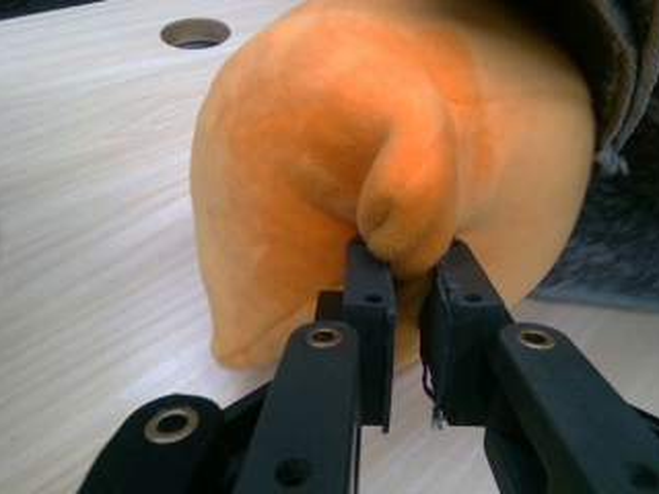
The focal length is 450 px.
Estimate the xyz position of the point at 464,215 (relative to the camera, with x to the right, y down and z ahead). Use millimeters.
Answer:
(30, -7, 96)

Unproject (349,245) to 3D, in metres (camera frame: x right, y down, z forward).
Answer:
(0.004, 0.000, 0.098)

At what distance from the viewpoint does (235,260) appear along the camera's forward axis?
0.12m

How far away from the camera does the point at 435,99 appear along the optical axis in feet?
0.29

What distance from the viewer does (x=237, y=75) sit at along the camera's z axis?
10.4 centimetres

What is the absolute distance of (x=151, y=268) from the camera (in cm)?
20.1

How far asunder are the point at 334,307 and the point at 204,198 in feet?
0.18

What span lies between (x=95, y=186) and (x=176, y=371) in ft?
0.38

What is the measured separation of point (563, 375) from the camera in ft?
0.20

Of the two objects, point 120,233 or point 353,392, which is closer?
point 353,392

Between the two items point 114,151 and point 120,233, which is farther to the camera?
point 114,151

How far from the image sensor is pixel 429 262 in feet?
0.30

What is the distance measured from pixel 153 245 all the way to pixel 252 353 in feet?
0.33

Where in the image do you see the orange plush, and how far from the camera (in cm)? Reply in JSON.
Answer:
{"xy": [361, 155], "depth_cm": 9.0}

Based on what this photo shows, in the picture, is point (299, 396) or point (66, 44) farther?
point (66, 44)

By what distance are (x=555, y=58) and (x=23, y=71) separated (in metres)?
0.32

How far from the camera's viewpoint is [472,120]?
0.348 ft

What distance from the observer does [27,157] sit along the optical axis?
244mm
